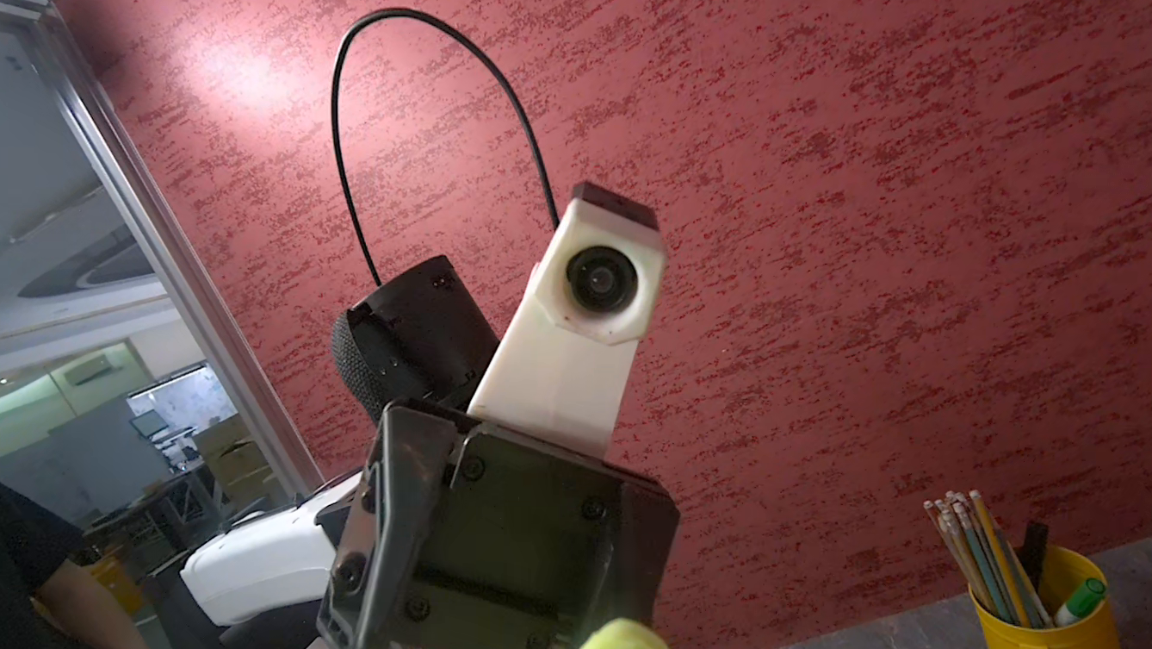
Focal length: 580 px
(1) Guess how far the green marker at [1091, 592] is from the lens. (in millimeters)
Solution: 427
